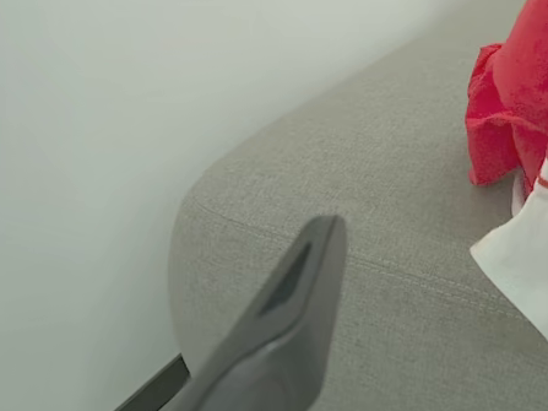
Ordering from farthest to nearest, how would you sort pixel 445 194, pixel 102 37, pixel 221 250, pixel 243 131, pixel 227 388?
1. pixel 243 131
2. pixel 102 37
3. pixel 221 250
4. pixel 445 194
5. pixel 227 388

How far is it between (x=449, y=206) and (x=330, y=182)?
0.101 metres

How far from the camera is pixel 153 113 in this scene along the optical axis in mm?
638

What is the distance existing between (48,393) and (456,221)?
438mm

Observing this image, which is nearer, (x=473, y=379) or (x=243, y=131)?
(x=473, y=379)

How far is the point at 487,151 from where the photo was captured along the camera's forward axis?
1.230 ft

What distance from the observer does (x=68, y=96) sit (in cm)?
56.8

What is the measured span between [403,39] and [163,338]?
55.1 cm

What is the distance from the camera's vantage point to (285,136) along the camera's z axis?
0.559m

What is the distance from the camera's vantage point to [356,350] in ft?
1.436

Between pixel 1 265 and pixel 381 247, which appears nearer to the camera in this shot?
pixel 381 247

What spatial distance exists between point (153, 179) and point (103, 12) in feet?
0.568

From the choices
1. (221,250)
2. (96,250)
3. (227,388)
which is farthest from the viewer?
(96,250)

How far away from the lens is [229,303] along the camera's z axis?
0.507 m

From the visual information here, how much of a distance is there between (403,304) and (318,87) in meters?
0.462

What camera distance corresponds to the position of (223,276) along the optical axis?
508mm

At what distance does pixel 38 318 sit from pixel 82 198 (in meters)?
0.111

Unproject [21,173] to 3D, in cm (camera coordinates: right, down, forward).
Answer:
(-19.6, -2.7, 56.2)

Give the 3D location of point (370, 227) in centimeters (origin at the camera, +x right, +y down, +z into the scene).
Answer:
(6.8, 1.7, 43.7)

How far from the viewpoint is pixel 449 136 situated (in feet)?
1.605

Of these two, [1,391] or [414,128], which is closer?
[414,128]

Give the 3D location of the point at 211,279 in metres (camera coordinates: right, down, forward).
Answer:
(-0.046, 0.058, 0.518)

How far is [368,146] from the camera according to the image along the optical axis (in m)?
0.506
